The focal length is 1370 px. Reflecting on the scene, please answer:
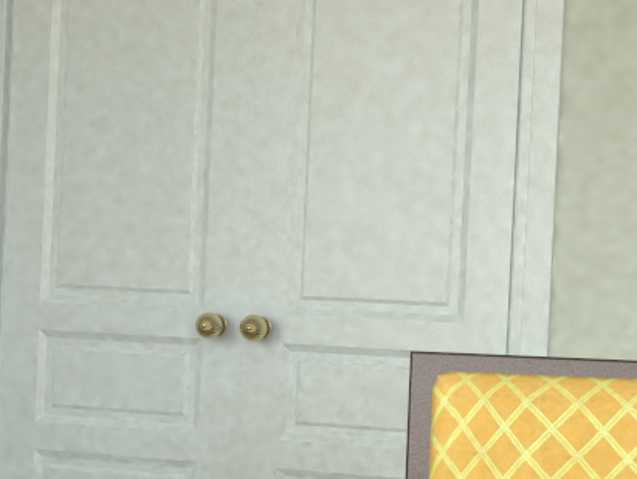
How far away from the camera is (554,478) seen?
1.82 metres

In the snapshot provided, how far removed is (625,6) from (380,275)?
90 centimetres

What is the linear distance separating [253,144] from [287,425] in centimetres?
73

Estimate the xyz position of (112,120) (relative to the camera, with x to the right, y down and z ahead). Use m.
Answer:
(-0.55, -0.32, 3.77)

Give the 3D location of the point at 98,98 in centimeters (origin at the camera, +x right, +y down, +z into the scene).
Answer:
(-59, -38, 378)

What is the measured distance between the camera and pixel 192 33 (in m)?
3.70

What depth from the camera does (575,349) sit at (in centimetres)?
331

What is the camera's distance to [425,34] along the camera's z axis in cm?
349

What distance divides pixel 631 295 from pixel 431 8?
88 cm

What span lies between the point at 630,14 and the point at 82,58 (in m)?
1.47

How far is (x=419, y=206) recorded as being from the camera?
11.4 feet

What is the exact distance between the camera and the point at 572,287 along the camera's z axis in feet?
10.9

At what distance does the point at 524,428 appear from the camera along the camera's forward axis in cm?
183

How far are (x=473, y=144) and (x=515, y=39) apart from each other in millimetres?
279

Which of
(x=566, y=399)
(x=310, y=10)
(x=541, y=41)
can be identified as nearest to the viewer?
(x=566, y=399)

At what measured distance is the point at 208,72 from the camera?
369 centimetres

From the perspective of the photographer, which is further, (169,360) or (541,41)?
(169,360)

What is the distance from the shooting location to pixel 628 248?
3280mm

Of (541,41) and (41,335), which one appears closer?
(541,41)

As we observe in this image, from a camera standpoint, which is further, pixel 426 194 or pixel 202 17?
pixel 202 17

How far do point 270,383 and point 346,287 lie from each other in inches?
12.7

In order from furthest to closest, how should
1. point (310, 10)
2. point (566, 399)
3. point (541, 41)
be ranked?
1. point (310, 10)
2. point (541, 41)
3. point (566, 399)

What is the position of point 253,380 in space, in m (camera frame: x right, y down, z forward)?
(-0.17, 0.37, 3.59)
